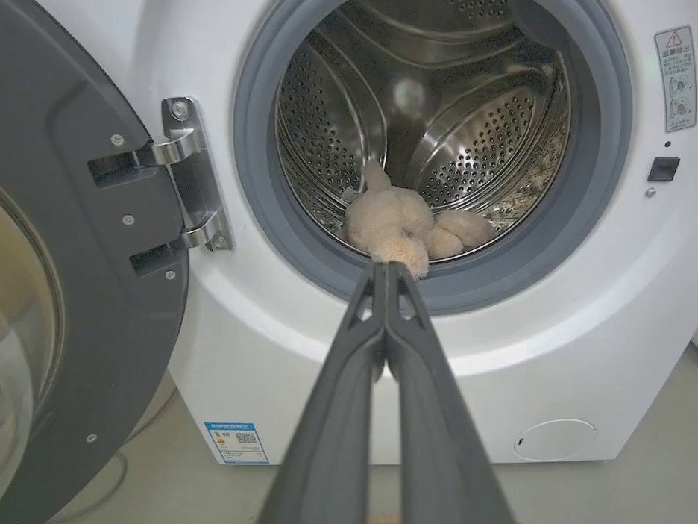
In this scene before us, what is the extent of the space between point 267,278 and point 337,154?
0.187 m

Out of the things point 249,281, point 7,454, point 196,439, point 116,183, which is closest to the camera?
point 7,454

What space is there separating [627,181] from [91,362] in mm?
476

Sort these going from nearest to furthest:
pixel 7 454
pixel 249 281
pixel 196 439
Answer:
pixel 7 454, pixel 249 281, pixel 196 439

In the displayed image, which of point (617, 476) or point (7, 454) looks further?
point (617, 476)

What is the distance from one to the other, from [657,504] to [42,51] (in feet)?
2.741

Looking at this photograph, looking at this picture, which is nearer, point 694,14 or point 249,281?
point 694,14

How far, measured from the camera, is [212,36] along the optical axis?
280mm

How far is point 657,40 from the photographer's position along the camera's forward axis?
0.239 m

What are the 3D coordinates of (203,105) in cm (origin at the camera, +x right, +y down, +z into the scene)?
(-11.8, -12.8, 31.0)

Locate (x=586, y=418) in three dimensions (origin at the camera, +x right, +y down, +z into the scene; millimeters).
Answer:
(318, 212, 460)

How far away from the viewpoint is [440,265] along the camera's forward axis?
1.510 ft

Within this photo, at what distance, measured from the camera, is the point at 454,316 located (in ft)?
1.339

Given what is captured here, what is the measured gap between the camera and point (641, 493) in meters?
0.498

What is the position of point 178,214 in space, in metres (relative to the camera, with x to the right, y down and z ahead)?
(-0.141, -0.039, 0.320)

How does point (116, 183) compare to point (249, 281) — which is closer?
point (116, 183)

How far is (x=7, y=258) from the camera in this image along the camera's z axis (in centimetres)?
23.7

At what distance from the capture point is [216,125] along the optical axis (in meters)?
0.318

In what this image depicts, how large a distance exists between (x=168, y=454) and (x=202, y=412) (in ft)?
0.694

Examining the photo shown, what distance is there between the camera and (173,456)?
0.645 metres

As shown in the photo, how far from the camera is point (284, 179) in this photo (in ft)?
1.299

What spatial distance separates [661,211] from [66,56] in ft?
1.569

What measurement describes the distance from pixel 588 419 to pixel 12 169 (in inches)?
24.70
